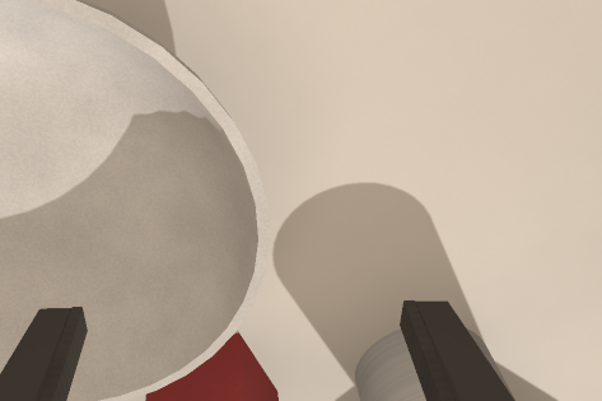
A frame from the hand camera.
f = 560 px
Reaching the spot at pixel <0, 33> means the fingers travel 6.0 centimeters to the left, 4.5 centimeters up and 5.2 centimeters forward.
The side offset from the fingertips to the bowl at <24, 189> works out to 6.6 centimeters to the left.
Measured at the fingertips, my distance to the spot at pixel <204, 227> is 5.4 centimeters.
Along where the gripper points, the separation between its tips and the bowl at <24, 189> is 5.9 centimeters.
